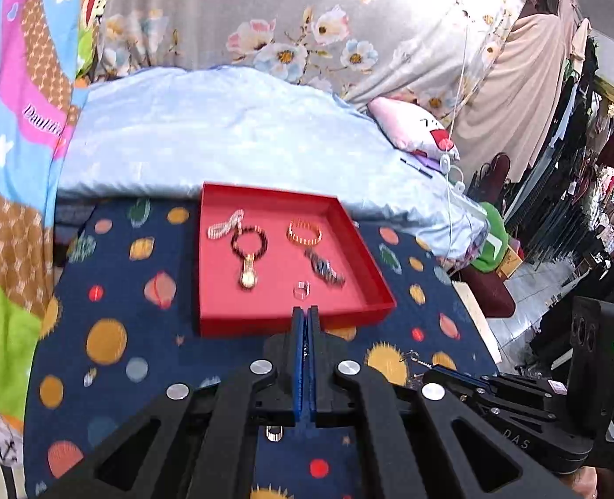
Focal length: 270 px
Measured from the camera, the surface at (295, 121) is 80.0 centimeters away.
Taking depth into account, the surface at (503, 168) and the surface at (229, 370) are 152.2 centimeters apart.
Looking through the camera, the surface at (192, 37) is about 74.8 centimeters away.
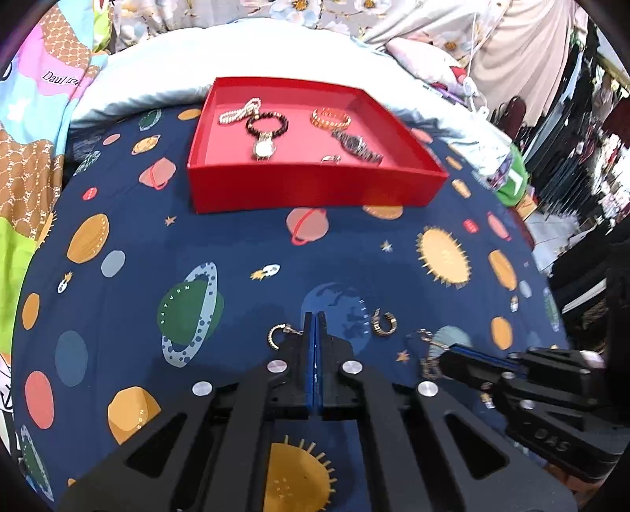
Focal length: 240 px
Measured from the camera, the surface at (231, 394) is 7.0 centimeters away.
Taking depth into account, the surface at (150, 171) and the surface at (301, 329) are 21.6 centimeters apart.
Looking through the camera, the surface at (376, 269) is about 19.1 centimeters away.
